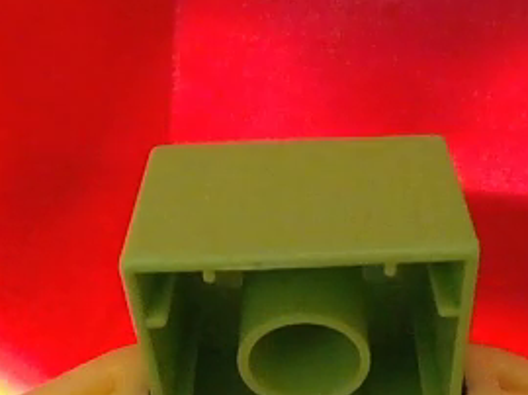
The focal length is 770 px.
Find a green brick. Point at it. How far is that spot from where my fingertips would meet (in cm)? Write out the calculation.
Where the fingertips would meet: at (304, 388), depth ≈ 9.3 cm
Green brick: at (300, 272), depth ≈ 7.4 cm
Ahead = object depth - fingertip depth = 7.4 - 9.3 = -1.9 cm
Right of the fingertips ≈ -0.1 cm
Down from the fingertips ≈ -1.9 cm
Distance = √(ahead² + right² + down²) = √((-1.9)² + (-0.1)² + (-1.9)²) = 2.7 cm
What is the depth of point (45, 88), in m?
0.13
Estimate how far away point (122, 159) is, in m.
0.16
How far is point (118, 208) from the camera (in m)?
0.16
